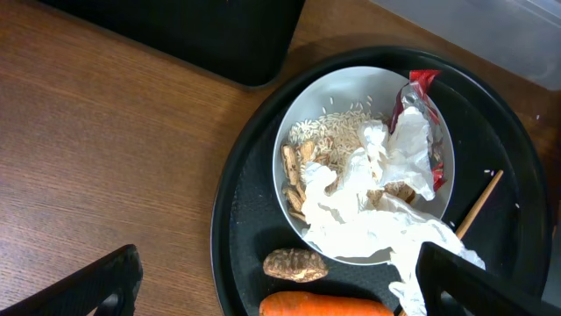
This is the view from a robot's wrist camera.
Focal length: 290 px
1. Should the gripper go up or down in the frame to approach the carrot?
down
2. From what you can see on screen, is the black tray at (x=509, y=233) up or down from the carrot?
up
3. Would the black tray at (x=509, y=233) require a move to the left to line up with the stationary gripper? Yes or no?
Yes
